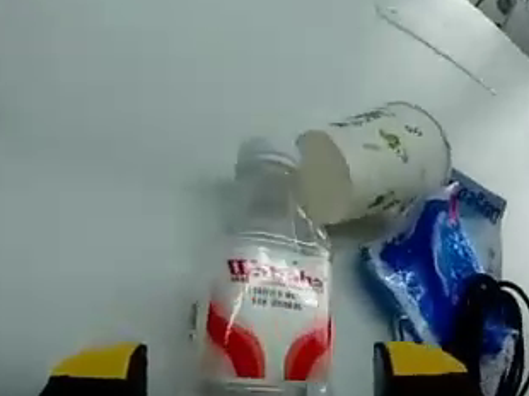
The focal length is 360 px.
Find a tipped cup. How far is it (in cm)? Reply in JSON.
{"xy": [374, 163], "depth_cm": 17.7}
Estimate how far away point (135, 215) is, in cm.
16.8
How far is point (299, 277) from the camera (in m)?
0.125
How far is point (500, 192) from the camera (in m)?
0.350
